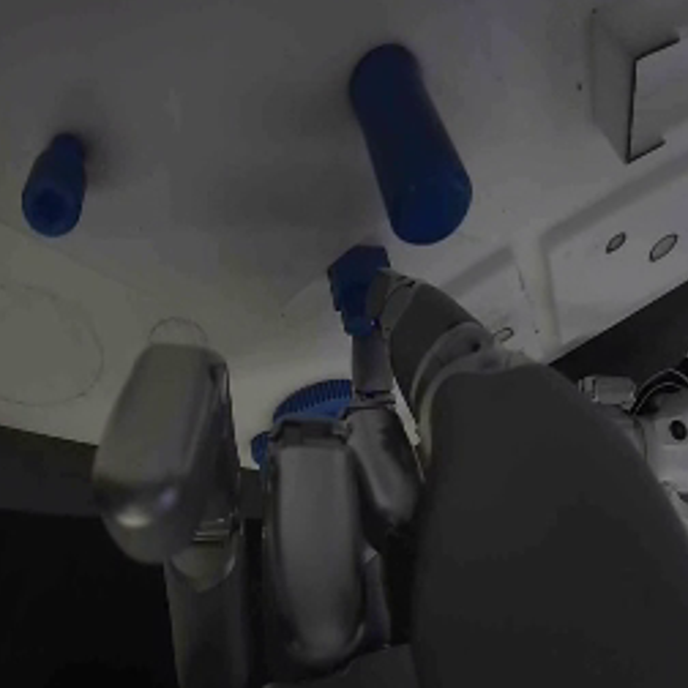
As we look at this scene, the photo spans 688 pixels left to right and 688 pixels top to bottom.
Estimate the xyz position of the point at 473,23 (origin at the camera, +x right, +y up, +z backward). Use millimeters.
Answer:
(27, 64, -76)

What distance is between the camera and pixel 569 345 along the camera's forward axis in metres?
0.268

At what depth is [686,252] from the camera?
0.594 feet

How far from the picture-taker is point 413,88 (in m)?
0.069

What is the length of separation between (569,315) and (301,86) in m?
0.206

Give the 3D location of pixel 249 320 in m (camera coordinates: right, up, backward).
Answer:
(-0.038, 0.008, -0.149)

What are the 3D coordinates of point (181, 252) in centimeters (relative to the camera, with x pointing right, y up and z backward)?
(-4.6, 2.1, -10.2)

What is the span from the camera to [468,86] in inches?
3.78

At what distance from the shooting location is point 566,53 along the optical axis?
0.090 meters

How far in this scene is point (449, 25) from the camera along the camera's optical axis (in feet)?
0.240

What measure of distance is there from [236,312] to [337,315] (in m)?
0.046

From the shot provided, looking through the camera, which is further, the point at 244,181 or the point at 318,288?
the point at 318,288

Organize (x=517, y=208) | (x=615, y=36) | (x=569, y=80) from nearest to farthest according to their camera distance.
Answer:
(x=615, y=36) < (x=569, y=80) < (x=517, y=208)

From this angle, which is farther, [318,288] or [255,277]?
[318,288]

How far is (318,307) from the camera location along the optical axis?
158mm

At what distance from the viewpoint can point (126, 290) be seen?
0.396 feet

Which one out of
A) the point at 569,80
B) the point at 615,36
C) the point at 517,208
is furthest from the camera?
the point at 517,208

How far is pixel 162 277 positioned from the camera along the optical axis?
10.5cm

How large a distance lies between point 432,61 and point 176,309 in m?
0.107

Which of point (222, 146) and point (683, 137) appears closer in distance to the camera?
point (222, 146)

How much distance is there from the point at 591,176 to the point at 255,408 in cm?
19.1

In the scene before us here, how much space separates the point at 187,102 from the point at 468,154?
87 mm

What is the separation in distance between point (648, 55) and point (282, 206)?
0.107 metres
